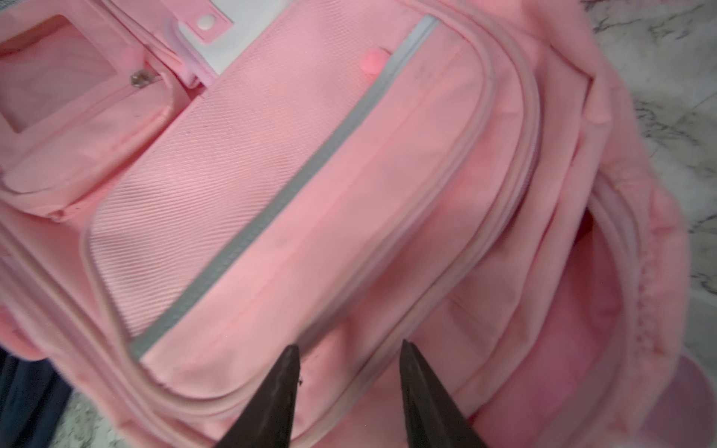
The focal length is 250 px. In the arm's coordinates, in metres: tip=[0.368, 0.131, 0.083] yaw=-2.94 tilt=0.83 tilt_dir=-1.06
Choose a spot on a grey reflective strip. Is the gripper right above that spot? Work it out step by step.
Grey reflective strip: at (225, 258)
Spot straight below the gripper: (358, 360)
Gap right in the picture ≈ -0.051 m
Gap up in the picture ≈ 0.036 m
Picture right, in the arm's axes = (cos(yaw), sin(yaw)) = (cos(-2.94), sin(-2.94)) = (-0.980, -0.200)
Picture up, in the arm's axes = (-sin(yaw), cos(yaw)) = (0.200, -0.980)
Move = gap right × picture right + gap up × picture up = -0.051 × (-0.980, -0.200) + 0.036 × (0.200, -0.980) = (0.057, -0.025) m
New position = tip + move = (0.368, 0.131) + (0.057, -0.025) = (0.425, 0.106) m
Distance to move = √(0.057² + (-0.025)²) = 0.062 m
Lined up (within 0.02 m)? 0.062 ≥ 0.02, so no
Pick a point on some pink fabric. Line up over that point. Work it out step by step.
Pink fabric: at (484, 232)
Spot straight below the gripper: (358, 360)
Gap right in the picture ≈ 0.053 m
Gap up in the picture ≈ 0.046 m
Picture right, in the arm's axes = (cos(yaw), sin(yaw)) = (cos(-2.94), sin(-2.94)) = (-0.980, -0.200)
Picture up, in the arm's axes = (-sin(yaw), cos(yaw)) = (0.200, -0.980)
Move = gap right × picture right + gap up × picture up = 0.053 × (-0.980, -0.200) + 0.046 × (0.200, -0.980) = (-0.043, -0.056) m
New position = tip + move = (0.368, 0.131) + (-0.043, -0.056) = (0.325, 0.075) m
Distance to move = √((-0.043)² + (-0.056)²) = 0.071 m
Lined up before moving (within 0.02 m)? 0.071 ≥ 0.02, so no
